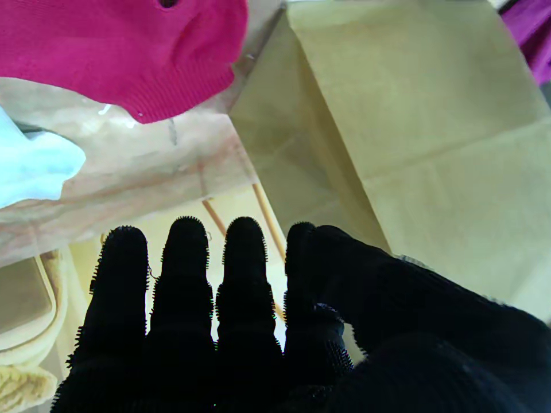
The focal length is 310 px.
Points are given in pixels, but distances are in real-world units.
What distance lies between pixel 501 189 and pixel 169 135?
0.787ft

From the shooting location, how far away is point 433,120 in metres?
0.20

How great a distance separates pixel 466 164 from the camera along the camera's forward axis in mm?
205

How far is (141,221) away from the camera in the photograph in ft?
1.50

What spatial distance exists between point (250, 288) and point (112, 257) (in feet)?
0.15

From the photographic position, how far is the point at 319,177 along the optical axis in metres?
0.19

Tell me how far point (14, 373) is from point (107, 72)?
442 millimetres

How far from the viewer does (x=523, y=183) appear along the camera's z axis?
22.5 centimetres

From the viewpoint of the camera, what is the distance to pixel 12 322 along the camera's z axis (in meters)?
0.39

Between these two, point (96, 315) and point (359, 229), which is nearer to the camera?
point (96, 315)

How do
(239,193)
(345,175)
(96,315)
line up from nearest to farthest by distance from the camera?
(96,315)
(345,175)
(239,193)

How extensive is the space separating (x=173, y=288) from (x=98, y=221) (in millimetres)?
338

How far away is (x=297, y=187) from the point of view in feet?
0.71

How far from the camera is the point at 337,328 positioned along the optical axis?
9.4cm

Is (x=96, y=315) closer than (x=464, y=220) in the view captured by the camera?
Yes

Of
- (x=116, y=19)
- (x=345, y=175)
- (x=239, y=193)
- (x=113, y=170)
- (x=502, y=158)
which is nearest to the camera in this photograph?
(x=116, y=19)

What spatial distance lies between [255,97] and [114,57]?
0.10 m

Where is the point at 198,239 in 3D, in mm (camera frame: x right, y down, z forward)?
(-27, 12, 107)

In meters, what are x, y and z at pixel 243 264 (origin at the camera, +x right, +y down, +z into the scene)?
(-0.011, 0.019, 0.105)

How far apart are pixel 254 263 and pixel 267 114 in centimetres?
13.8

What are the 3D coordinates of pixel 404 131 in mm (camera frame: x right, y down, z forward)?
(73, -43, 188)

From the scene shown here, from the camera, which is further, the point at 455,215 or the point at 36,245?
the point at 36,245

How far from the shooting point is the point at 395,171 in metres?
0.18
